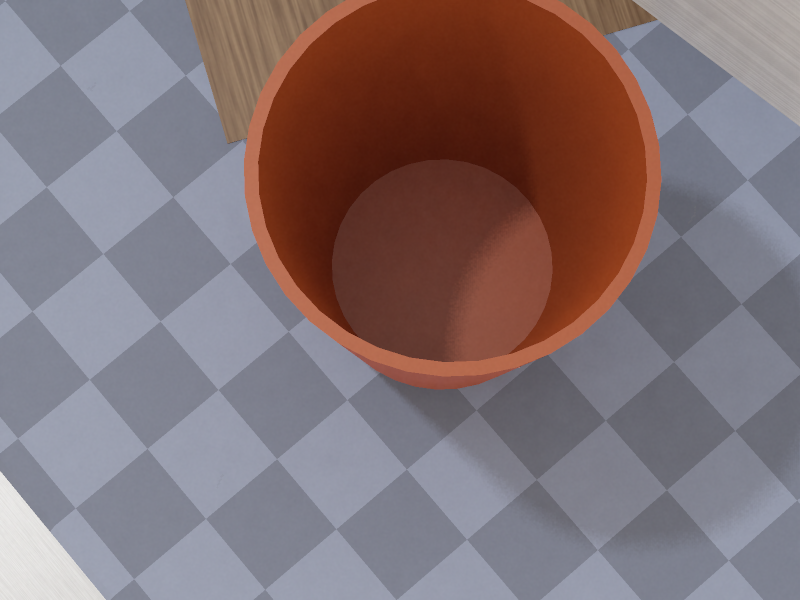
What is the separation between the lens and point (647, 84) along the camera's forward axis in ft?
1.875

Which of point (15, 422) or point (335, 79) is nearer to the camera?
point (335, 79)

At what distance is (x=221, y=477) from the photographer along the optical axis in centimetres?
55.1

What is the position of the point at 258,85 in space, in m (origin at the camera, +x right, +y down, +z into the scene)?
(-0.036, -0.055, 0.571)

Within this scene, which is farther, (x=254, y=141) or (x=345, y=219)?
(x=345, y=219)

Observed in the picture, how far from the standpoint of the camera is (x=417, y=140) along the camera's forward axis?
0.550m

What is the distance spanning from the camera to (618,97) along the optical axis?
47.6cm

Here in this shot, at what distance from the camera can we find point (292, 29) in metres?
0.574

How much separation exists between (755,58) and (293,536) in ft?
0.537

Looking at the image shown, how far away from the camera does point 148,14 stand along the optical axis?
1.886 feet

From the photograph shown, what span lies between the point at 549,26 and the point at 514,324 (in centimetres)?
9.9

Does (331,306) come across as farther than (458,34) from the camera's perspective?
Yes

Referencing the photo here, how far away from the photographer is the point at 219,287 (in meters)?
0.560

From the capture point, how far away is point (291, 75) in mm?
474

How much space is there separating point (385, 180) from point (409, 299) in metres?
0.031

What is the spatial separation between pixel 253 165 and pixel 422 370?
56 millimetres

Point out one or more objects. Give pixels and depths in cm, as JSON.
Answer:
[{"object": "cup", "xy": [452, 182], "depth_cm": 56.2}]

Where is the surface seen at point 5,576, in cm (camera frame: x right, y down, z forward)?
(-22.4, 15.7, 127.2)
